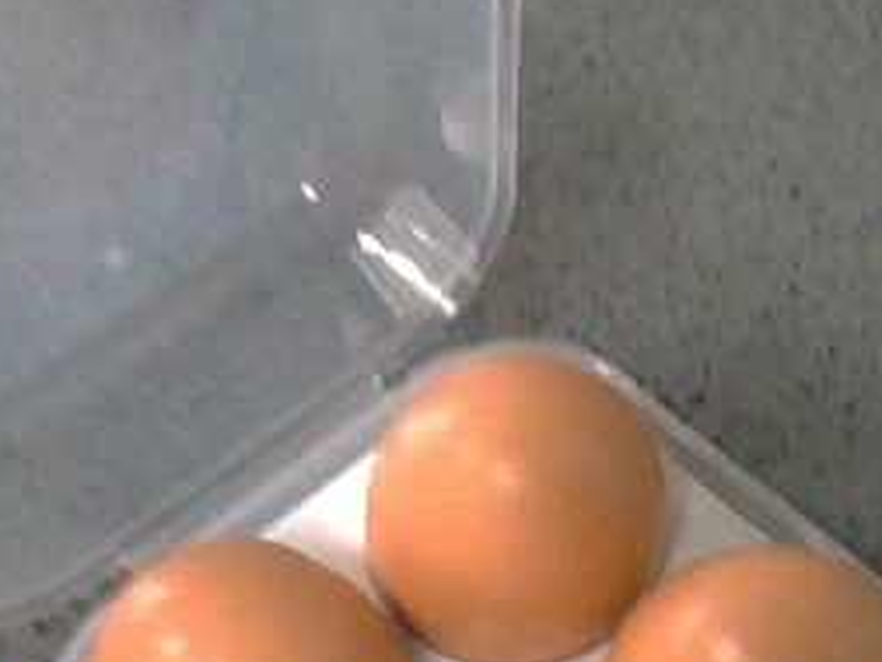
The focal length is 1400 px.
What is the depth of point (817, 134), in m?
0.289
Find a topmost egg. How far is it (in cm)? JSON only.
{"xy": [516, 506], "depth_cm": 17.4}
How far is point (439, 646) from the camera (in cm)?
18.8
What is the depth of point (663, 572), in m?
0.188
